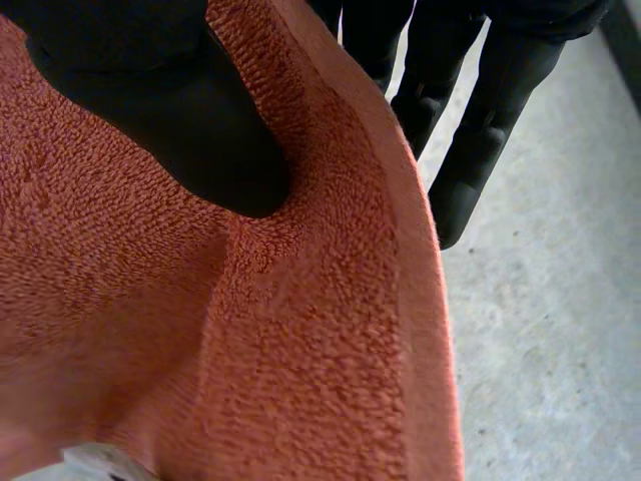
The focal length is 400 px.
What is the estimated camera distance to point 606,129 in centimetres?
95.0

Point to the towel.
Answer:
(260, 342)

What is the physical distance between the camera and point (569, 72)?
90.3 cm

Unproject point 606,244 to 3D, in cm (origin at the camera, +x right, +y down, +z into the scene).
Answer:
(65.8, 1.5, 88.8)

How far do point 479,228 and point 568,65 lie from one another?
1.650 ft

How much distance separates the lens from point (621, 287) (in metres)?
0.883

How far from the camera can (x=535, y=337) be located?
745 millimetres

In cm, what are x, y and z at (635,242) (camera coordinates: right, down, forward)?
(76.0, 1.1, 93.3)

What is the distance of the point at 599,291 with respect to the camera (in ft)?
2.788

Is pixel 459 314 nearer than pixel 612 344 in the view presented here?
Yes

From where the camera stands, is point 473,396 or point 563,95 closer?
point 473,396

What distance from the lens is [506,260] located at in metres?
0.749

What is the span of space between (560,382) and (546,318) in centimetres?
12.3

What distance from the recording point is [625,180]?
0.956 meters

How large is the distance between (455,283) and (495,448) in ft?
0.934

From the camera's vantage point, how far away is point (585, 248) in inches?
33.64

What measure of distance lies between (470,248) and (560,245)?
25.4cm
